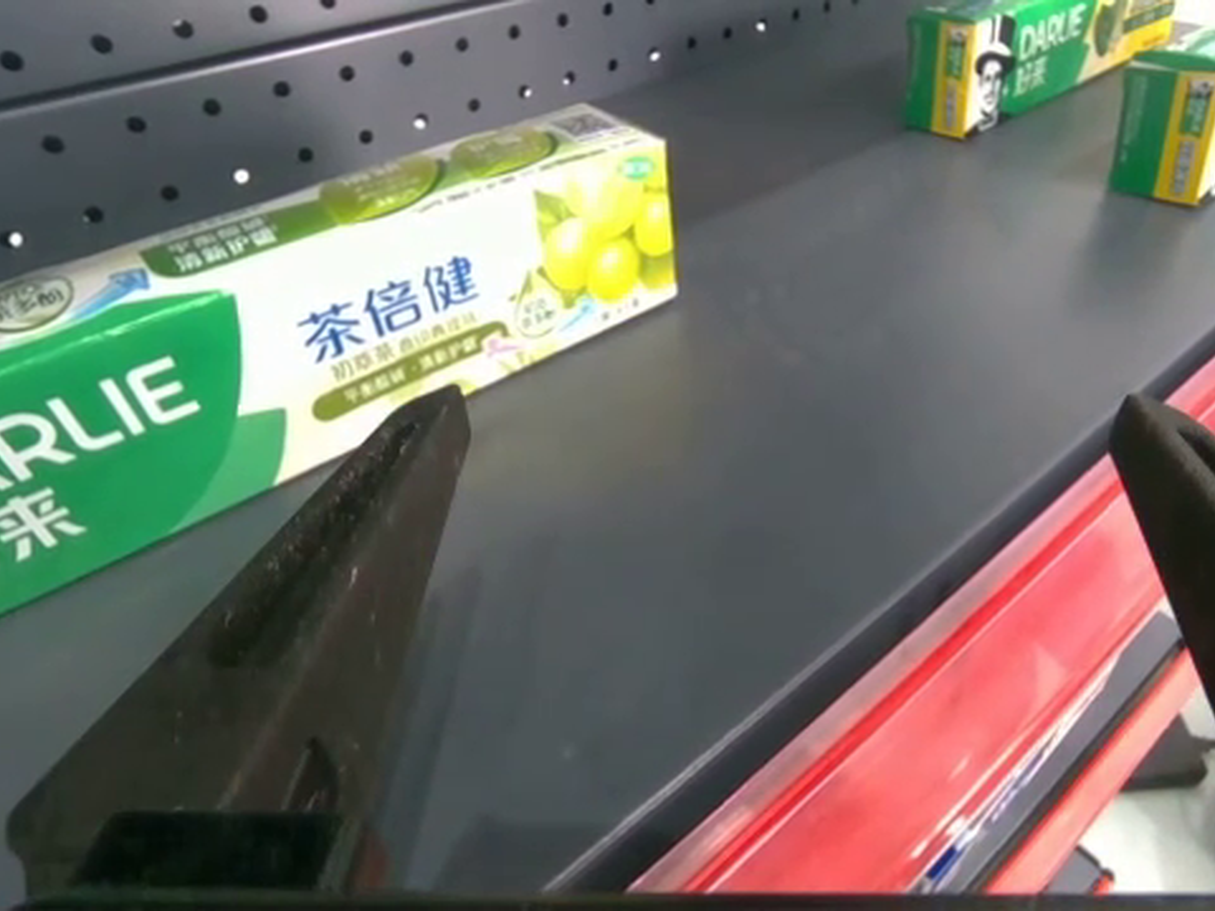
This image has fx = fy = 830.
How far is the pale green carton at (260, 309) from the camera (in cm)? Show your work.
Physical size ≈ 6.2 cm
Edge pixels: (226, 215), (317, 465)
Size in pixels = √((317 - 226)² + (465 - 215)²) = 266 px
Depth = focal length × physical size / size in pixels = 830 × 6.2 / 266 = 19.3 cm
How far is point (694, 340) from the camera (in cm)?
24.8
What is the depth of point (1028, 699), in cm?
19.0
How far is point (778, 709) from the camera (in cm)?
16.0
